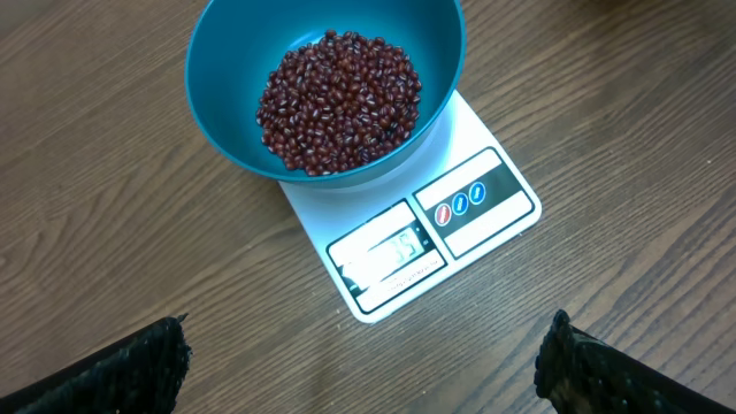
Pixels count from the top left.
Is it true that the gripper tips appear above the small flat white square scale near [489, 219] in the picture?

No

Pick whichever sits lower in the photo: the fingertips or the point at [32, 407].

The point at [32, 407]

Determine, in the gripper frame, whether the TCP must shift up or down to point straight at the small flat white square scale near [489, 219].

Down

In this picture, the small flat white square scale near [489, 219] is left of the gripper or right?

Right

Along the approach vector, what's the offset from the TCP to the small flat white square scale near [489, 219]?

161 millimeters

